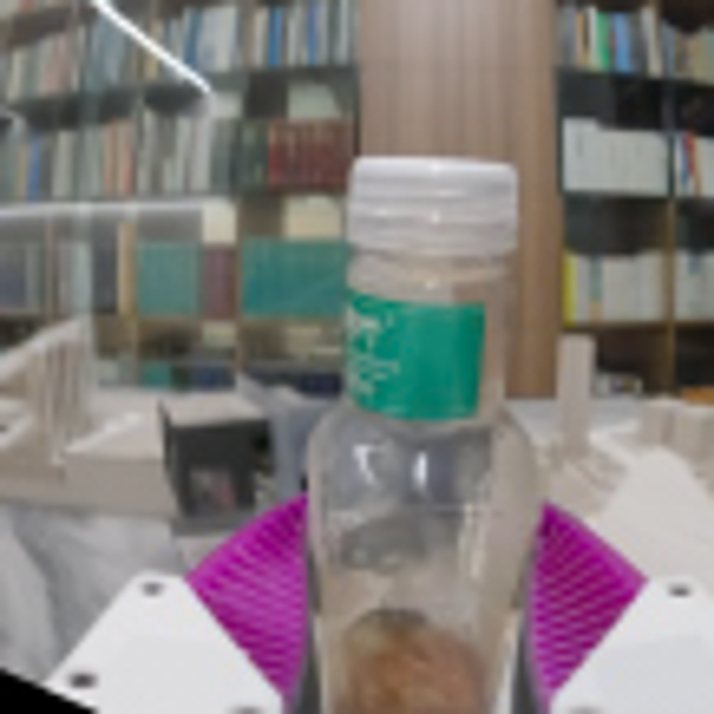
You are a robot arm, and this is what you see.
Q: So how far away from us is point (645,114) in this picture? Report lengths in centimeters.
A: 210.7 centimeters
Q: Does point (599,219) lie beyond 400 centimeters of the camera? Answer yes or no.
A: no
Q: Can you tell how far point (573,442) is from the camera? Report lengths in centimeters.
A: 94.1 centimeters
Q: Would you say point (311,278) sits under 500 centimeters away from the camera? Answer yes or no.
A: yes
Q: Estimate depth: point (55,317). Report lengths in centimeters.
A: 227.2 centimeters
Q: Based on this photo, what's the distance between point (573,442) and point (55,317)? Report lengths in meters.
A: 2.179 meters
